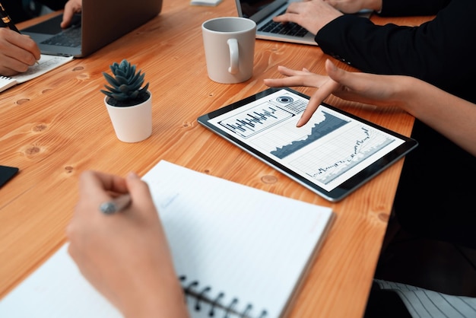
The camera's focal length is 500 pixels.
> Give me the depth of the silver pen near (115,205). Answer in a sentence.
The distance between the camera and the silver pen near (115,205) comes out to 44.8 centimeters.
> i wonder if the white ceramic mug is wider than 20 centimeters
(yes/no)
No.
> What's the grasp width for the white ceramic pot? Tell me briefly.
The white ceramic pot measures 6.4 centimeters across.
> So how far away from us is the white ceramic pot in this picture? Answer in a sentence.
The white ceramic pot appears at a camera distance of 59.9 centimeters.
